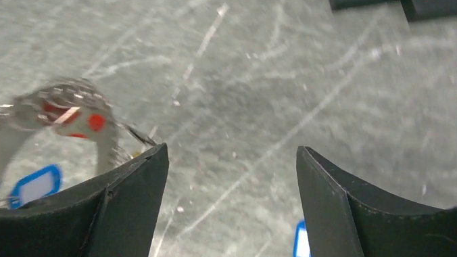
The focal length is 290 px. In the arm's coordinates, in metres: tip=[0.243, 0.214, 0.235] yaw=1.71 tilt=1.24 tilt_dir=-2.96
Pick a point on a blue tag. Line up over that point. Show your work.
Blue tag: pixel (301, 250)
Where the gripper would land: (264, 195)
Offset right in the image ≈ 0.041 m
Offset up in the image ≈ -0.061 m
Image right, in the arm's axes = (cos(yaw), sin(yaw)) = (cos(1.71), sin(1.71)) = (-0.139, 0.990)
Image up, in the arm's axes = (-sin(yaw), cos(yaw)) = (-0.990, -0.139)
Move = offset right × image right + offset up × image up = 0.041 × (-0.139, 0.990) + (-0.061) × (-0.990, -0.139) = (0.055, 0.049) m
New position = tip + move = (0.243, 0.214) + (0.055, 0.049) = (0.298, 0.263) m
Distance to move = √(0.055² + 0.049²) = 0.074 m
Lined up to begin with (within 0.02 m)? 0.074 ≥ 0.02, so no
